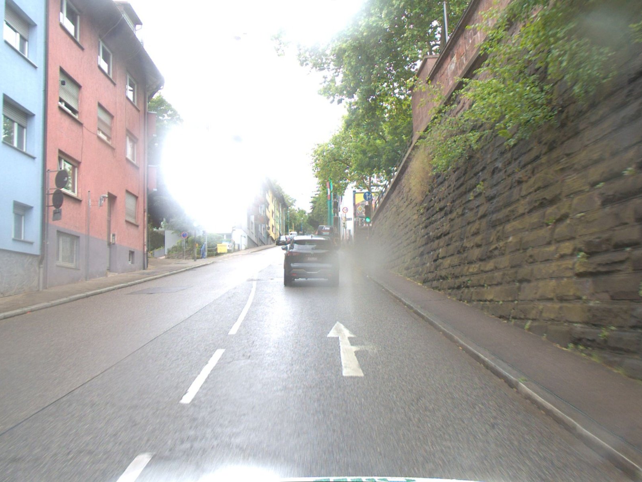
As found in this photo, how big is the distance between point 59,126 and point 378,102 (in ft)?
57.8

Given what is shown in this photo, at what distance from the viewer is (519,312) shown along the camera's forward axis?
1053cm

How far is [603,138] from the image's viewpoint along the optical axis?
27.5ft

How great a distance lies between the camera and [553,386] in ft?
21.4

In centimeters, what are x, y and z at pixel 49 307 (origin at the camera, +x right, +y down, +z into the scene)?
(-690, 161, 1663)

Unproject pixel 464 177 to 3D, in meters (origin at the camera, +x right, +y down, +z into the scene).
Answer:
(3.63, -1.54, 16.38)

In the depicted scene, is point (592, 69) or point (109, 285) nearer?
point (592, 69)

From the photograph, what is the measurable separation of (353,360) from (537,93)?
5.81 meters

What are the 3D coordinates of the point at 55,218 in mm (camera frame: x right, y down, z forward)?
(-8394, -686, 20655)

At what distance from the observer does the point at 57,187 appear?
21.9 m

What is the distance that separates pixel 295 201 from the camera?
20387 mm

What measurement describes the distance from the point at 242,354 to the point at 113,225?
2126 centimetres

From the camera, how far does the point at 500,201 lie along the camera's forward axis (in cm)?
1273

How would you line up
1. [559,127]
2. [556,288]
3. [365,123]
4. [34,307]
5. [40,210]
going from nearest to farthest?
1. [556,288]
2. [559,127]
3. [34,307]
4. [40,210]
5. [365,123]

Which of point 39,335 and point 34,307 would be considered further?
point 34,307

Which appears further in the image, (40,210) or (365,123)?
(365,123)

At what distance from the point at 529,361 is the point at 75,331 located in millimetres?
7794

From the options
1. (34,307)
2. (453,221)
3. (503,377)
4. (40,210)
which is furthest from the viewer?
(40,210)

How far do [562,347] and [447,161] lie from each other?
25.3ft

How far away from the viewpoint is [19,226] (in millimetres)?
19696

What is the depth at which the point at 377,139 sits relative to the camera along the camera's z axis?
39.4m

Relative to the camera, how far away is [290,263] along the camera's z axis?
2026 cm

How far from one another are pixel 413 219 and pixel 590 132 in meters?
15.2
